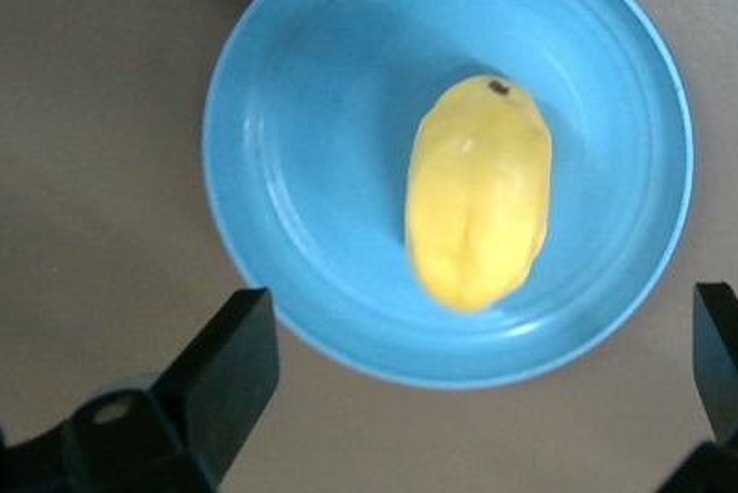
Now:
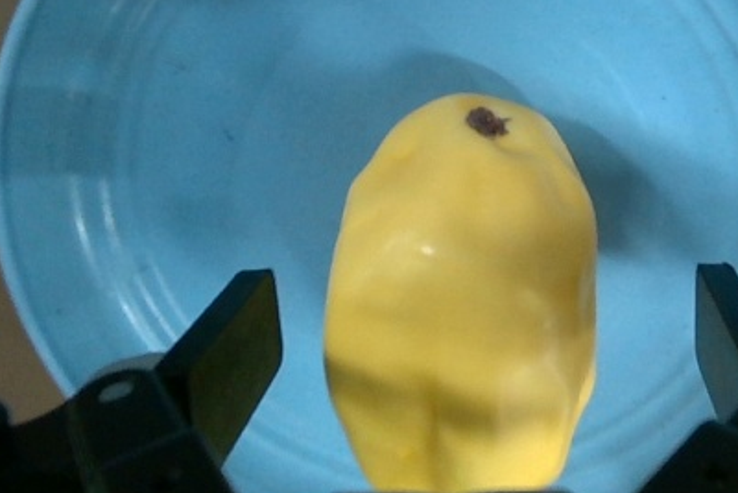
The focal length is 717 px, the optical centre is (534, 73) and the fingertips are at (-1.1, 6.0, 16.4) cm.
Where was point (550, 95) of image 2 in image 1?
[527, 84]
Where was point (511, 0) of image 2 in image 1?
[508, 30]
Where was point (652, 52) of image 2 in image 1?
[586, 63]
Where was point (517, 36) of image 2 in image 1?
[510, 50]
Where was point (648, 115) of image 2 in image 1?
[582, 98]
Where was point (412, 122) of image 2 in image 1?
[460, 86]
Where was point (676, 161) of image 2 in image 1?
[597, 126]
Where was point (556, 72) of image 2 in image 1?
[530, 72]
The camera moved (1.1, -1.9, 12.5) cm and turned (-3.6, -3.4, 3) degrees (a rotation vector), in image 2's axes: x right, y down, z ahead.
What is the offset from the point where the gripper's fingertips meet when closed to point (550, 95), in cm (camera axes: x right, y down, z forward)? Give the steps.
In image 1: (527, 84)
Lens distortion: small
Without the rotation = (527, 84) rotated by (3.6, 3.4, -3) degrees = (569, 38)
Shift in y = 38 - 95 = -57 px
Pixels from centre = 38 - 73 = -35 px
Depth = (focal length · move down - pixels from centre · move ahead) / shift = (717 · (-1.9) - (-35) · 12.5) / (-57) = (-1362.3 - (-437.5)) / (-57) = -924.8 / (-57) = 16.2 cm
Right of the camera = (x - centre x) · depth / focal length = (550 - 534) · 16.2 / 717 = 0.4 cm
Down from the camera = (y - centre y) · depth / focal length = (95 - 73) · 16.2 / 717 = 0.5 cm
From the fingertips = (right, down, depth) - fingertips = (0.4, 0.5, 16.2) - (-1.1, 6.0, 16.4) = (1.5, -5.5, -0.2) cm
Is that point where the fingertips would close? no
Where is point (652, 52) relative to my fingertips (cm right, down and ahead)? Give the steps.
In image 1: (586, 63)
Lens distortion: small
Without the rotation = (586, 63) rotated by (3.6, 3.4, -3) degrees = (627, 14)
Shift in y = 14 - 52 = -38 px
Pixels from centre = 14 - 73 = -59 px
Depth = (focal length · move down - pixels from centre · move ahead) / shift = (717 · (-1.9) - (-59) · 12.5) / (-38) = (-1362.3 - (-737.5)) / (-38) = -624.8 / (-38) = 16.4 cm
Right of the camera = (x - centre x) · depth / focal length = (652 - 534) · 16.4 / 717 = 2.7 cm
Down from the camera = (y - centre y) · depth / focal length = (52 - 73) · 16.4 / 717 = -0.5 cm
From the fingertips = (right, down, depth) - fingertips = (2.7, -0.5, 16.4) - (-1.1, 6.0, 16.4) = (3.8, -6.5, 0.0) cm
Is that point where the fingertips would close? no
